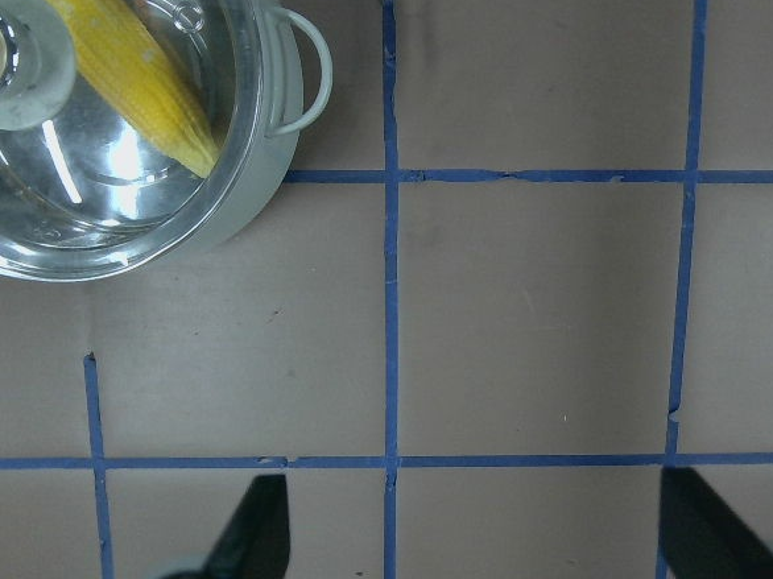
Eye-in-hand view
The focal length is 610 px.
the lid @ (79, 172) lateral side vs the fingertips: left
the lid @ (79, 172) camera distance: 0.431 m
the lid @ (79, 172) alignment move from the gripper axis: 0.255 m left, then 0.091 m up
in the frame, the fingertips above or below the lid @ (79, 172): below
